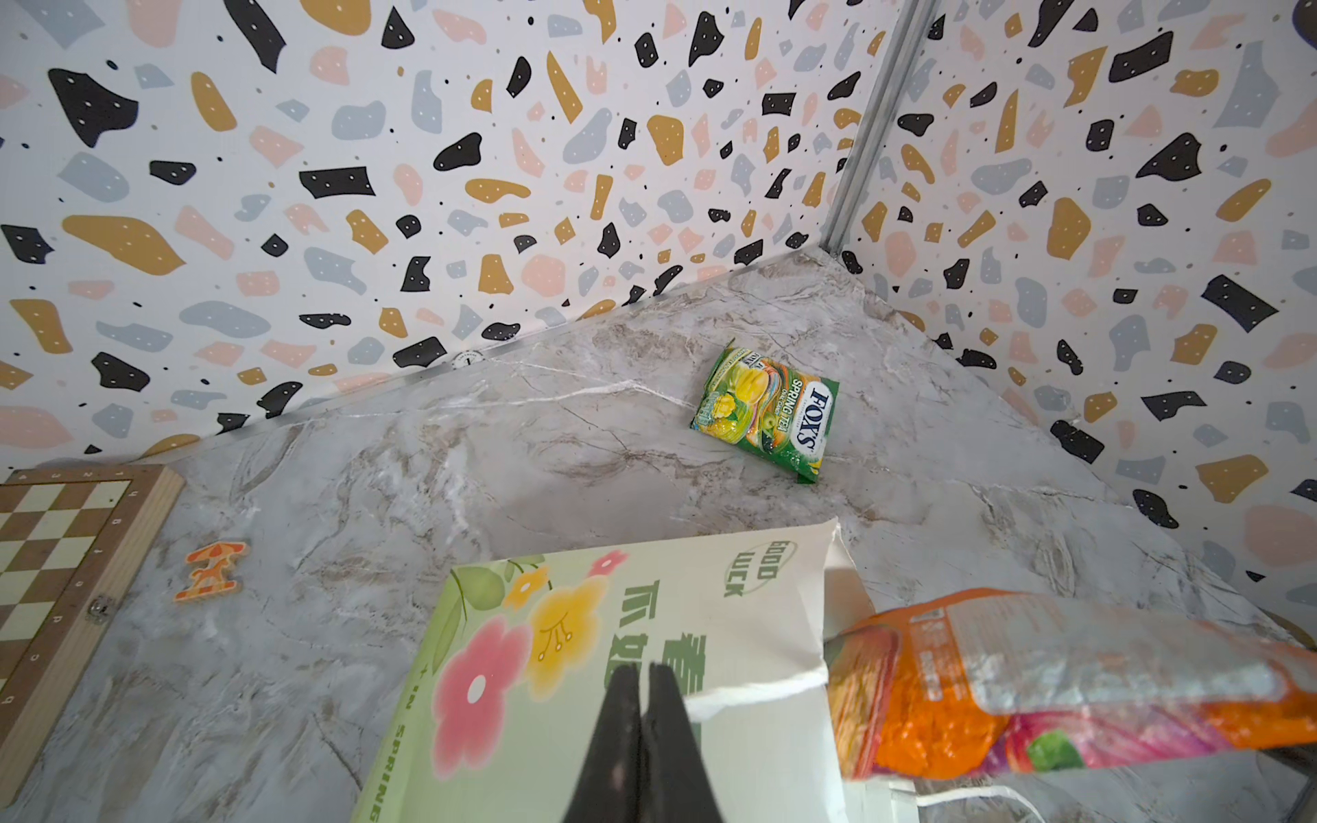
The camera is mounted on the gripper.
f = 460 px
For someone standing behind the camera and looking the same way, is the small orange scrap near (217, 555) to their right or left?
Left
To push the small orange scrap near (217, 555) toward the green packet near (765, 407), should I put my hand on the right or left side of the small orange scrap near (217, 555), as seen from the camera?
Left
